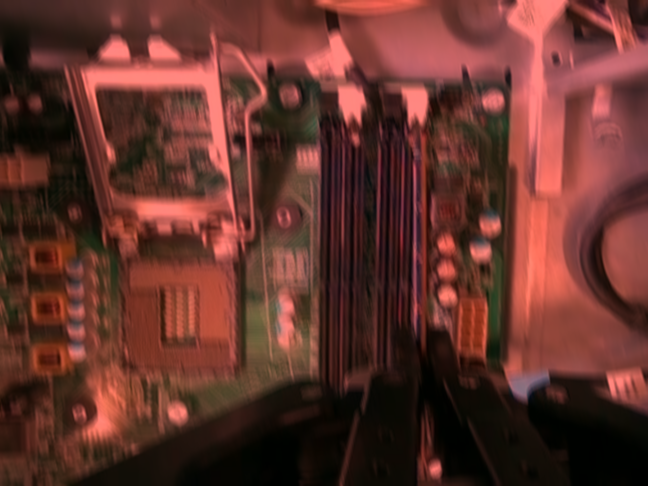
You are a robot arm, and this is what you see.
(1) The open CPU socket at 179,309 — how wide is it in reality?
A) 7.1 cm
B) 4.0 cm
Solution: B)
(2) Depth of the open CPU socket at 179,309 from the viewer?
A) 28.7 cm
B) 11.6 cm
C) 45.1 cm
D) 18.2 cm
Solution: D)
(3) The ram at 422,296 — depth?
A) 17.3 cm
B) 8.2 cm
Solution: A)
